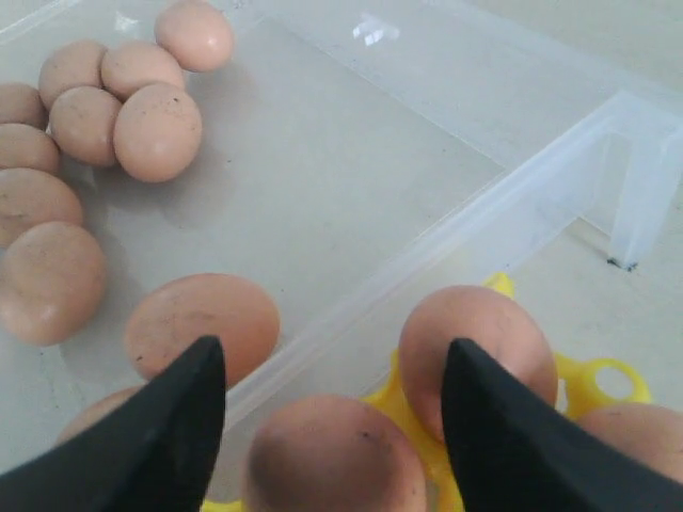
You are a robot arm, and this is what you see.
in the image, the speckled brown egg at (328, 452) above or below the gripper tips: below
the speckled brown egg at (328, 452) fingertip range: 1.6 cm
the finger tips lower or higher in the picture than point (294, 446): higher
